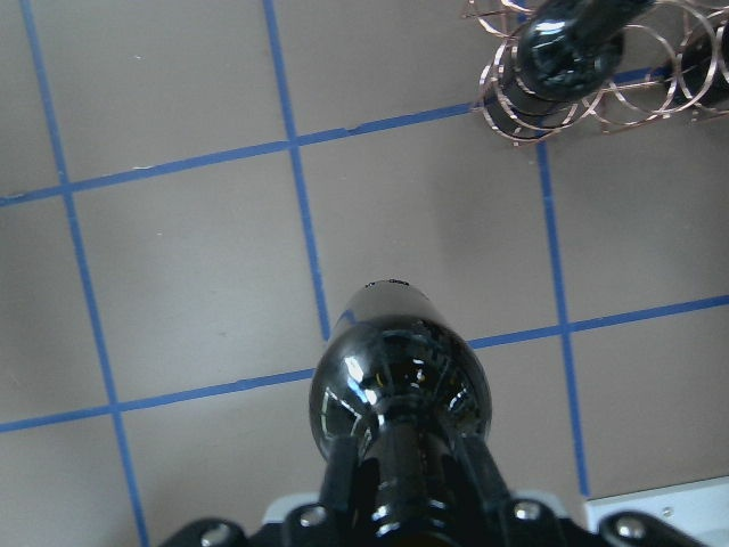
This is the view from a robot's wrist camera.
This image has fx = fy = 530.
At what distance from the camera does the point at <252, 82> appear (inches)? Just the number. 21
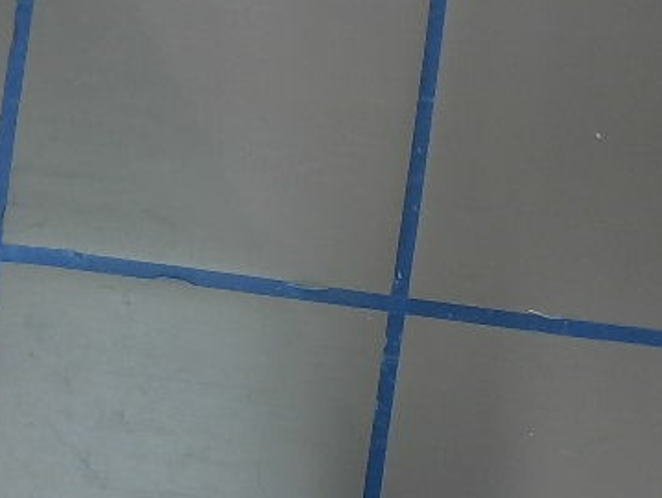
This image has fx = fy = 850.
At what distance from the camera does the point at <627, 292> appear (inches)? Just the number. 20
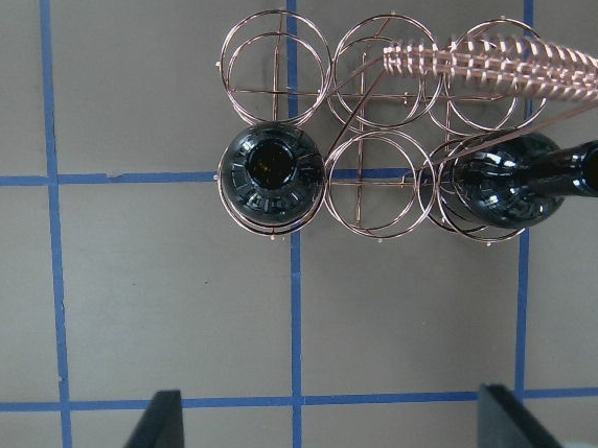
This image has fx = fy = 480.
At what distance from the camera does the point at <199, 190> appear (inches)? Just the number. 19
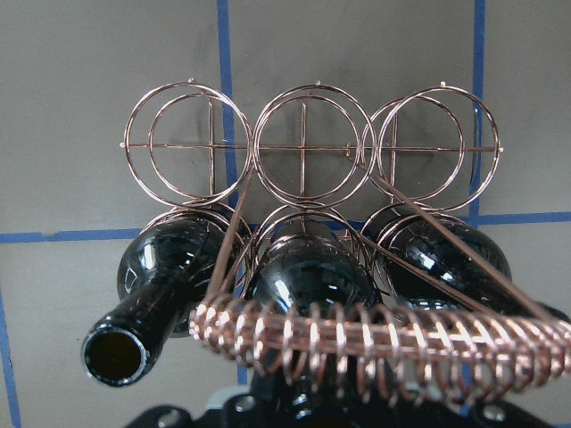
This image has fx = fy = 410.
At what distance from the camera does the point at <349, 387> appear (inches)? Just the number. 5
